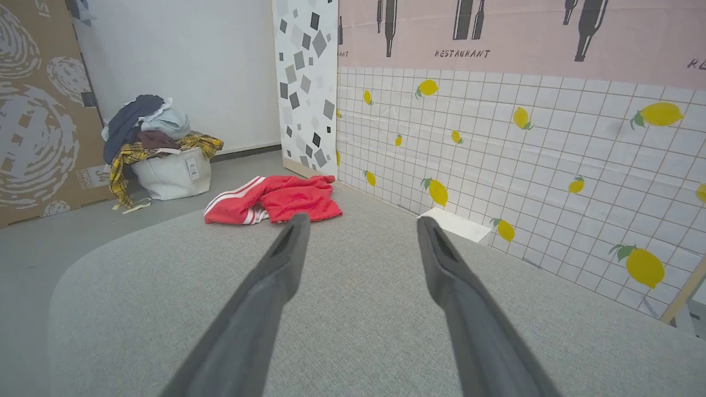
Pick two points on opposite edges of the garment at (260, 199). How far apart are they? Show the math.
Real size ≈ 21.0 cm
Edges: (210, 202), (330, 196)
Size in the image = √((330 - 210)² + (202 - 196)²) = 120 px
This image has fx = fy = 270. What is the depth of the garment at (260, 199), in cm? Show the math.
Distance = focal length × real size / size in the image = 270 × 21.0 / 120 = 47.2 cm
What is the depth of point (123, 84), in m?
1.415
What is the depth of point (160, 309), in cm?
30.5
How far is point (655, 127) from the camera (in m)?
0.567
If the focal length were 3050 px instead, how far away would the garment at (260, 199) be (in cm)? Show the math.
Distance = focal length × real size / size in the image = 3050 × 21.0 / 120 = 533.8 cm
